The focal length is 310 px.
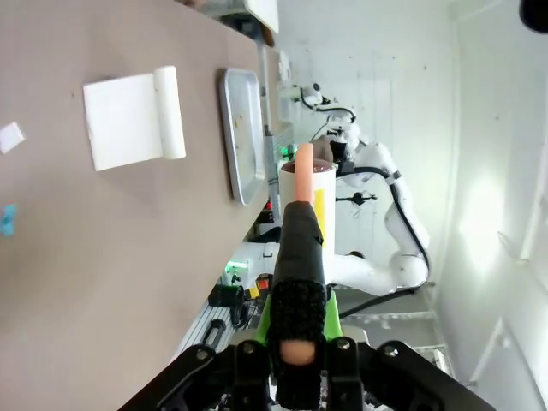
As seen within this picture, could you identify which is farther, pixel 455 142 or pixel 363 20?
pixel 455 142

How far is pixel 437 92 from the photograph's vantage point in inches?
124.24

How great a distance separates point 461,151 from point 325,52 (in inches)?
79.21

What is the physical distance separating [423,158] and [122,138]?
151.79 inches

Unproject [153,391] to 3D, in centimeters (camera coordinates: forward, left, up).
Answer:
(7.8, 3.8, -5.1)

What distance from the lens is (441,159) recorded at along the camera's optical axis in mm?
3476

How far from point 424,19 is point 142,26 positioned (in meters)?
3.726

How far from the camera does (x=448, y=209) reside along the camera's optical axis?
3692 millimetres

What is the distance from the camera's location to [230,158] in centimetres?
74.9

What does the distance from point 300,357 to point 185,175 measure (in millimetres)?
502

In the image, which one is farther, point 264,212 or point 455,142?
point 455,142

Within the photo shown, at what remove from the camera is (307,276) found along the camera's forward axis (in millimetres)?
111

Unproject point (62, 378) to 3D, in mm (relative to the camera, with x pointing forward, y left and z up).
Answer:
(242, 233, -166)

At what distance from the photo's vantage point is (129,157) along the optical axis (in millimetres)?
331

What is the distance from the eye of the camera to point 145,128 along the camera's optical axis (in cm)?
32.7

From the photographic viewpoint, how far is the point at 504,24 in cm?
169.7

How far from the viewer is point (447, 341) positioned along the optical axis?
3.411m

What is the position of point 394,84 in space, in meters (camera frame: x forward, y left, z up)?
(3.279, -1.360, 1.649)

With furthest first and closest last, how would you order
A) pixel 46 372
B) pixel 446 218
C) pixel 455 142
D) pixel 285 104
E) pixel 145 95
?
pixel 446 218
pixel 455 142
pixel 285 104
pixel 145 95
pixel 46 372

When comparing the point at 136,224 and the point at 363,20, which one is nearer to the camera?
the point at 136,224

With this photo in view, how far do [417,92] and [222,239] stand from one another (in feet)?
11.344

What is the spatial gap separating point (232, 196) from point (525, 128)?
2.359 meters

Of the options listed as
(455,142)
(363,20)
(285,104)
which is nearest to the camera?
(285,104)
